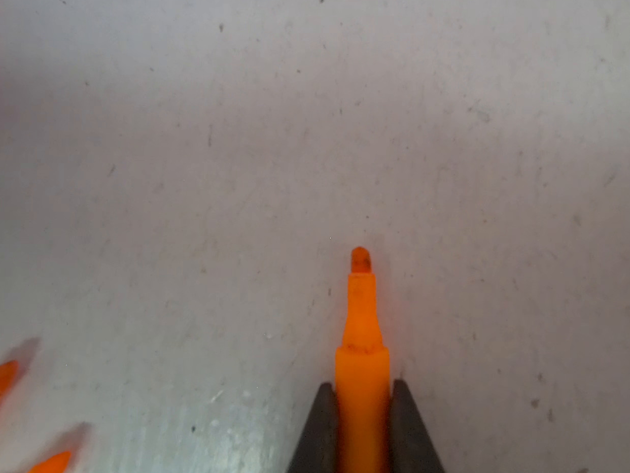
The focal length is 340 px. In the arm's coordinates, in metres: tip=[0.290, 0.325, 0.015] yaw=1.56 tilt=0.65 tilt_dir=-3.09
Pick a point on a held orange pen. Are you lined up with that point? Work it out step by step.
Held orange pen: at (361, 357)
Spot straight below the gripper: (363, 401)
Offset right in the picture ≈ 0.000 m
Offset up in the picture ≈ 0.013 m
Picture right, in the arm's axes = (cos(yaw), sin(yaw)) = (cos(1.56), sin(1.56)) = (0.011, 1.000)
Picture up, in the arm's axes = (-sin(yaw), cos(yaw)) = (-1.000, 0.011)
Move = offset right * picture right + offset up * picture up = 0.000 * (0.011, 1.000) + 0.013 * (-1.000, 0.011) = (-0.013, 0.000) m
Target = tip + move = (0.290, 0.325) + (-0.013, 0.000) = (0.277, 0.325) m
Distance to move = sqrt((-0.013)^2 + 0.000^2) = 0.013 m
Lined up (within 0.02 m)? 0.013 < 0.02, so yes
